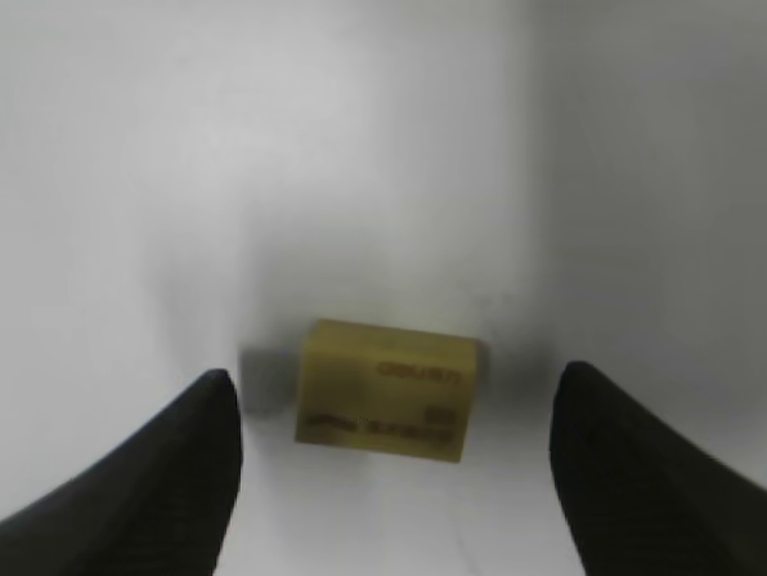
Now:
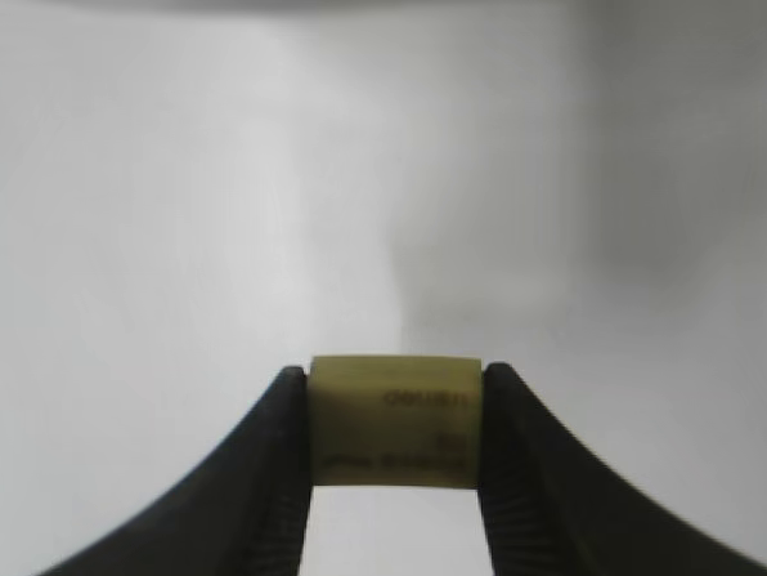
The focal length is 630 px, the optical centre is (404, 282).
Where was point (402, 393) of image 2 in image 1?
moved
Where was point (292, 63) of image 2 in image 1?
out of view
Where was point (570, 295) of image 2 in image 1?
[445, 255]
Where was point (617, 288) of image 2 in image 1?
[513, 237]
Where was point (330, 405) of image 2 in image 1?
moved
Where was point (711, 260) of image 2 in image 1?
[652, 183]
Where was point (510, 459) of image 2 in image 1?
on the gripper
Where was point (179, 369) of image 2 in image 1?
out of view
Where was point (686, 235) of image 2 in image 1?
[611, 145]
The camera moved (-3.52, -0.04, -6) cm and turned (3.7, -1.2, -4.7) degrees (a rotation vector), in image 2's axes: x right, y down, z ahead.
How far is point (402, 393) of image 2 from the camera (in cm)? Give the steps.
In image 1: it moved, so can't triangulate
Depth ≈ 10.6 cm
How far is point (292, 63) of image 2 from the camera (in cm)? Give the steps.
In image 1: out of view, so can't triangulate
Depth ≈ 15.6 cm
